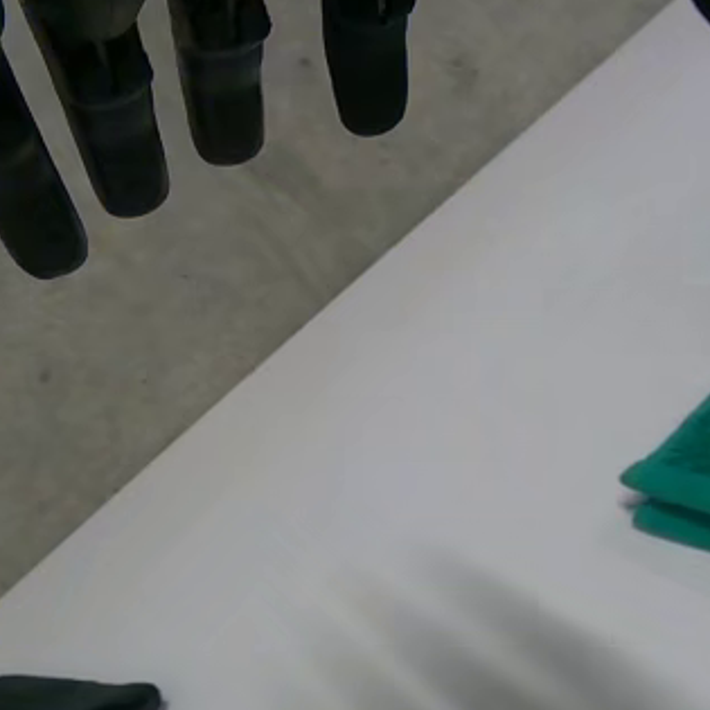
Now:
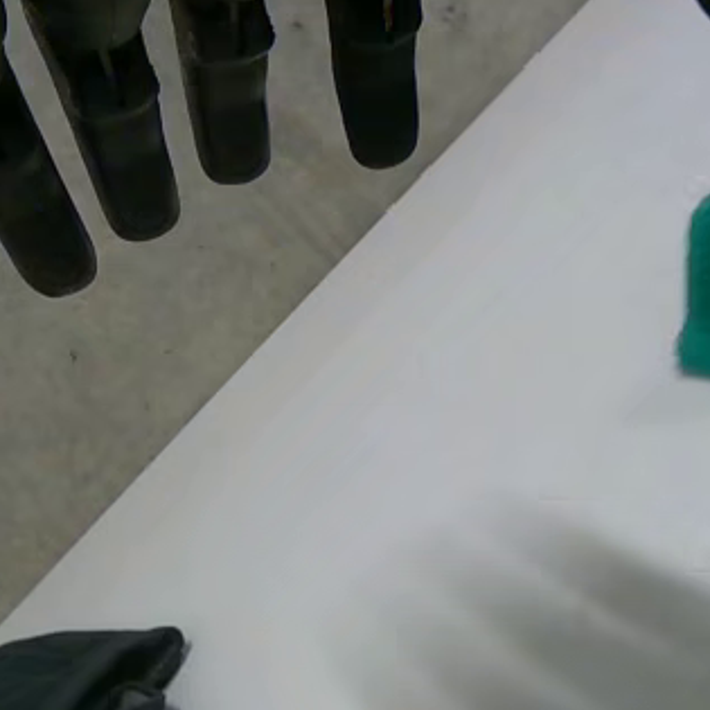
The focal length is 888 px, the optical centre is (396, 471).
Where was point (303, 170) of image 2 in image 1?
[298, 207]
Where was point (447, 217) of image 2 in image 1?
[449, 270]
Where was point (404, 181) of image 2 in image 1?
[400, 229]
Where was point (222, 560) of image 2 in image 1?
[201, 611]
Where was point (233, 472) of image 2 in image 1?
[212, 515]
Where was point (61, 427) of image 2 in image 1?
[23, 450]
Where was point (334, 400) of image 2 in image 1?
[329, 449]
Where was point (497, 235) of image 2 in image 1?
[508, 294]
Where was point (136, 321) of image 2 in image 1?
[113, 346]
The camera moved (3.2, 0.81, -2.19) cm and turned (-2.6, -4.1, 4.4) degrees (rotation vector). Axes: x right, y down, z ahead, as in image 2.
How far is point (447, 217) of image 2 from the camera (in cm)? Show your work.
In image 1: (449, 270)
Lens distortion: small
Without the rotation = (449, 270) rotated by (2.6, 4.1, -4.4) degrees = (497, 220)
Disparity in x = 497 - 447 = 50 px
Pixels from centre = 497 - 396 = 101 px
Depth = (focal length · move right - pixels from centre · move ahead) / disparity = (888 · 3.2 - 101 · (-2.19)) / 50 = (2841.6 - (-221.19)) / 50 = 3062.79 / 50 = 61.3 cm
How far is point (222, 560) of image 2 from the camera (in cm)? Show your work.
In image 1: (201, 611)
Lens distortion: small
Without the rotation = (201, 611) rotated by (2.6, 4.1, -4.4) degrees = (277, 580)
Disparity in x = 277 - 222 = 55 px
Pixels from centre = 277 - 396 = -119 px
Depth = (focal length · move right - pixels from centre · move ahead) / disparity = (888 · 3.2 - (-119) · (-2.19)) / 55 = (2841.6 - 260.61) / 55 = 2580.99 / 55 = 46.9 cm
